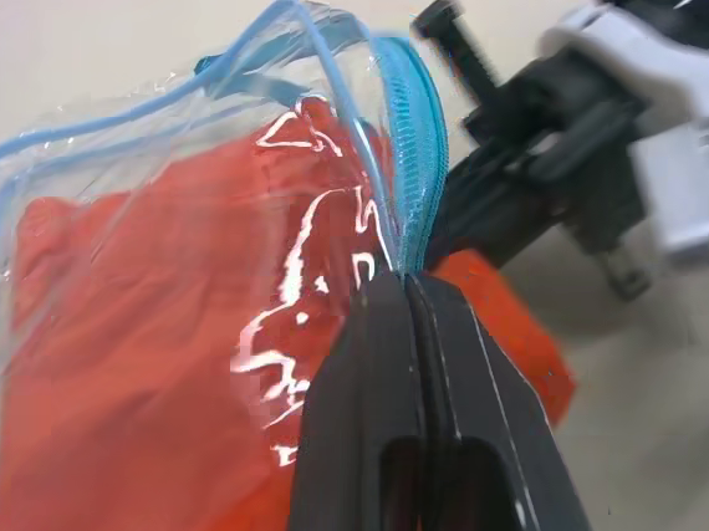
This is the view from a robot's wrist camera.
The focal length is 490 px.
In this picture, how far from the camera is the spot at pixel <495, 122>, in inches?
I'd estimate 5.9 inches.

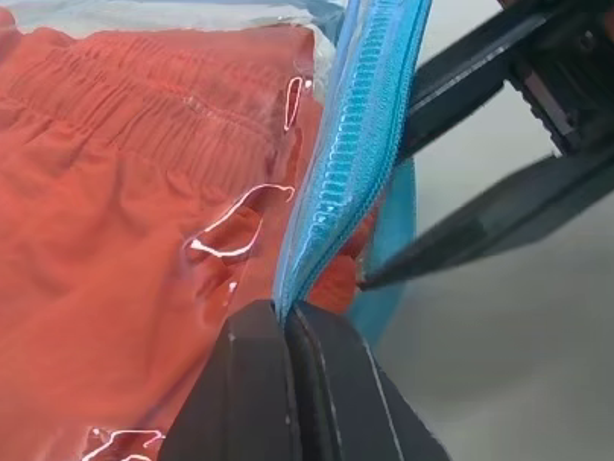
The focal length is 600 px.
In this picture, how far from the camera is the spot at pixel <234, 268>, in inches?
I'd estimate 5.3 inches.

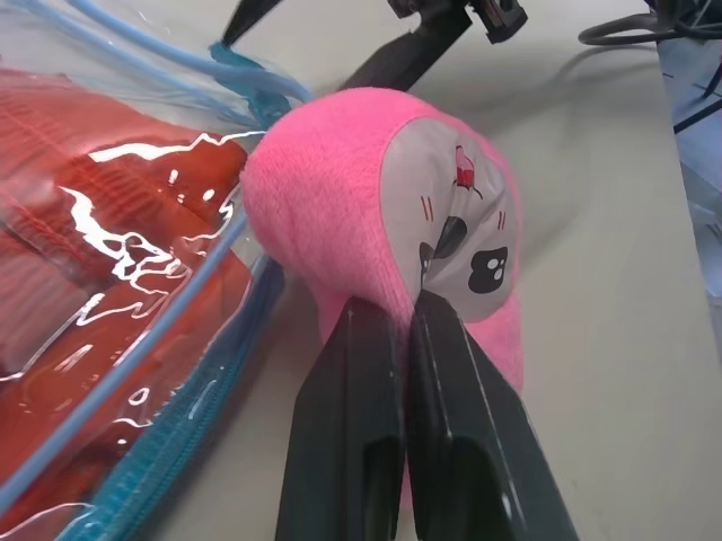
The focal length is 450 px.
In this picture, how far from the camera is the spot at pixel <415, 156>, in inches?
I'd estimate 3.6 inches.

